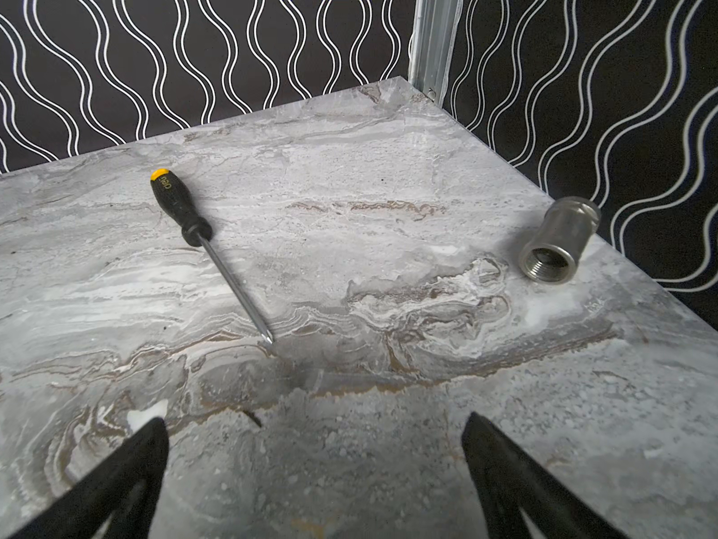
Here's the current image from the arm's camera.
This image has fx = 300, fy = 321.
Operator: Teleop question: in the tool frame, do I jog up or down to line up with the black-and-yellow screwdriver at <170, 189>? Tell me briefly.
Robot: It's up.
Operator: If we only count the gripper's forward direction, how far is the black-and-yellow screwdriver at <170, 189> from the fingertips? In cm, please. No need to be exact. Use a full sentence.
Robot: The along-axis distance from the fingertips to the black-and-yellow screwdriver at <170, 189> works out to 19 cm.
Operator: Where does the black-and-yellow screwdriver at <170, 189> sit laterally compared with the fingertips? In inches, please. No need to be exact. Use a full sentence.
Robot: The lateral offset of the black-and-yellow screwdriver at <170, 189> from the gripper fingertips is 5 in left.
